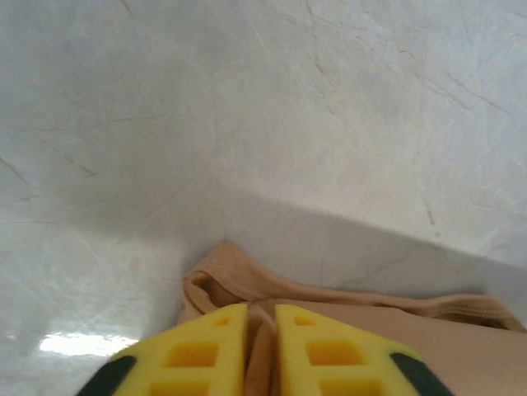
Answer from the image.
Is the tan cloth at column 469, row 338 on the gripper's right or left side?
The tan cloth at column 469, row 338 lies to the gripper's right.
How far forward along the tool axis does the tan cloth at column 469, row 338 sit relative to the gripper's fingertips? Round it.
Ignoring sideways offset, the tan cloth at column 469, row 338 is ahead of the fingertips along the tool axis by 4 cm.
